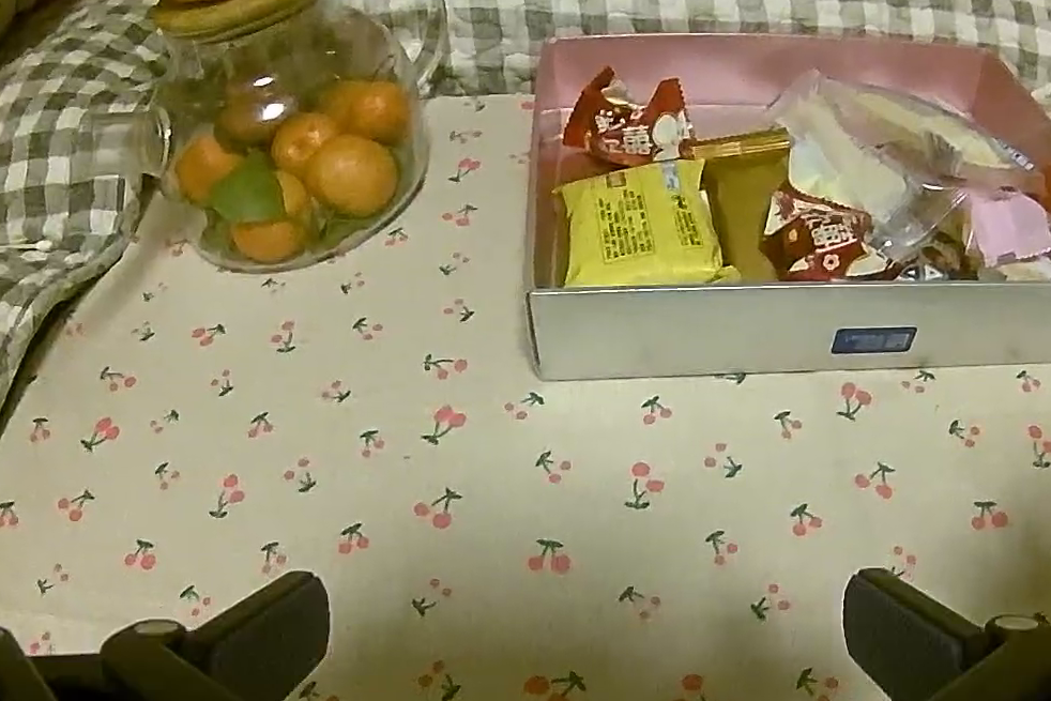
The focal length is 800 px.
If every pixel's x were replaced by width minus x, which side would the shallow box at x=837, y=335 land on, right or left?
Left.

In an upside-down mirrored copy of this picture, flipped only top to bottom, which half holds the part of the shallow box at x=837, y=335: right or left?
Right.

